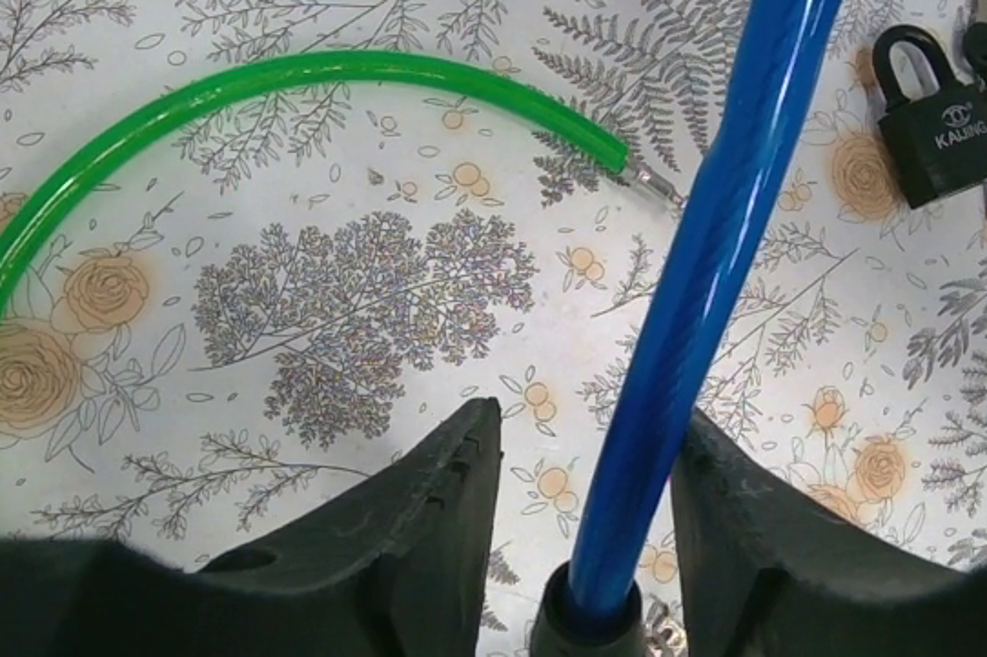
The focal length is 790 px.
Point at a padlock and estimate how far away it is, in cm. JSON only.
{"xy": [949, 148], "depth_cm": 36.7}
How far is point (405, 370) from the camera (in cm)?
31.1
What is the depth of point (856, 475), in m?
0.362
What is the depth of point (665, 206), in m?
0.351
